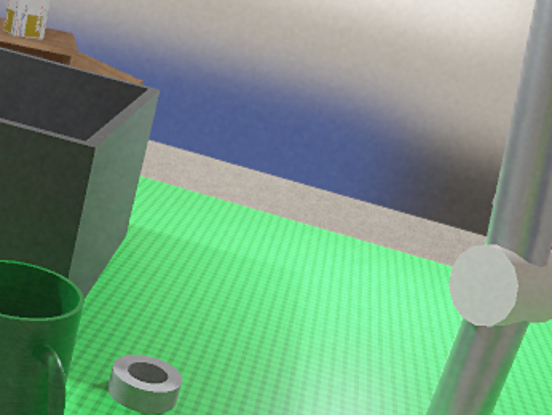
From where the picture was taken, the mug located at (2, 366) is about 20in away.
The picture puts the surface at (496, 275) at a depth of 23in.
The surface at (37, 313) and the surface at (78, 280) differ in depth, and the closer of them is the surface at (37, 313).
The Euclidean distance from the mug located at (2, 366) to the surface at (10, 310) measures 3in.
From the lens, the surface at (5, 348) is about 20in away.
